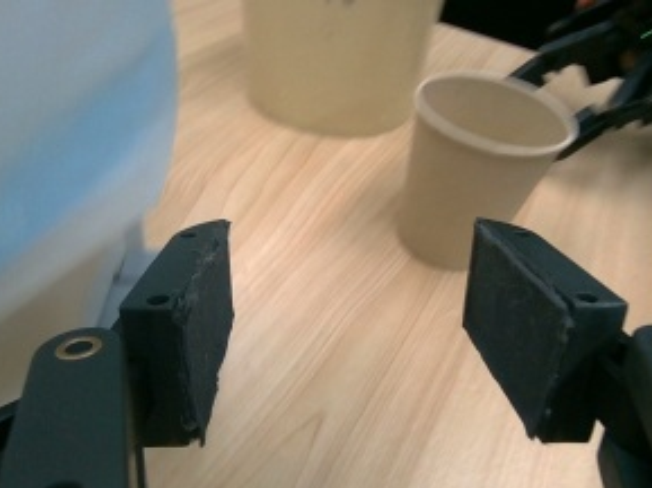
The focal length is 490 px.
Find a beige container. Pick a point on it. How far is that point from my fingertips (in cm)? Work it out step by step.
Where the fingertips would meet: at (362, 299), depth ≈ 11.2 cm
Beige container: at (495, 129), depth ≈ 25.9 cm
Forward = object depth - fingertip depth = 25.9 - 11.2 = 14.7 cm
Right of the fingertips ≈ 8.5 cm
Down from the fingertips ≈ -8.1 cm
Straight-line distance = √(forward² + right² + down²) = √(14.7² + 8.5² + (-8.1)²) = 18.8 cm
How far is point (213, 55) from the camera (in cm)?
42.6
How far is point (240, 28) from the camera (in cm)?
47.8
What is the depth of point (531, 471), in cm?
19.3
